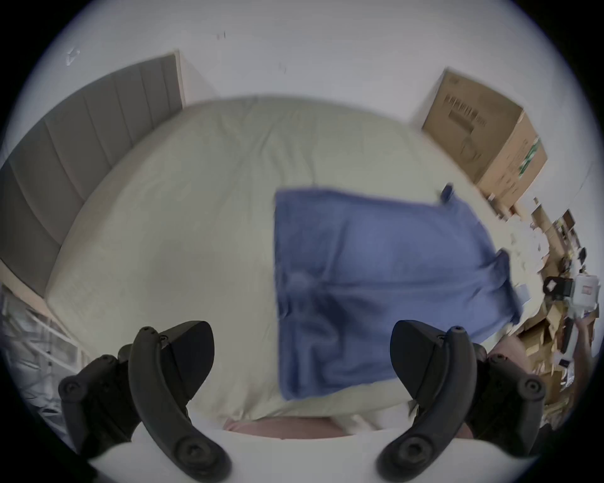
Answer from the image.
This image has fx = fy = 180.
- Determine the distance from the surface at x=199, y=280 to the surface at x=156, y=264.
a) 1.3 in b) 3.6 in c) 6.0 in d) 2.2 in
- b
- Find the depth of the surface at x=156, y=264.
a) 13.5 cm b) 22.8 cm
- b
